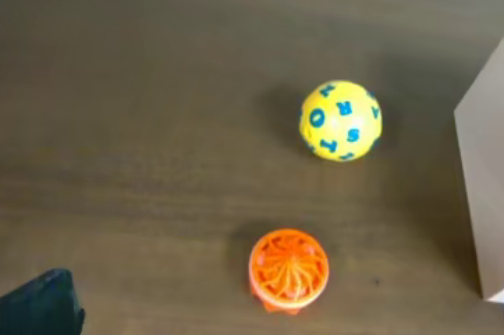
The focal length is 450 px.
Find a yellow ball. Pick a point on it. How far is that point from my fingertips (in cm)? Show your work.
Where the fingertips would meet: at (293, 291), depth ≈ 9.5 cm
Yellow ball: at (341, 118), depth ≈ 33.4 cm
Forward = object depth - fingertip depth = 33.4 - 9.5 = 23.9 cm
Right of the fingertips ≈ 3.3 cm
Down from the fingertips ≈ -4.3 cm
Total distance = √(forward² + right² + down²) = √(23.9² + 3.3² + (-4.3)²) = 24.5 cm
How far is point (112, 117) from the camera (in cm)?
37.2
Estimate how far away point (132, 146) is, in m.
0.36
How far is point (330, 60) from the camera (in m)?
0.46
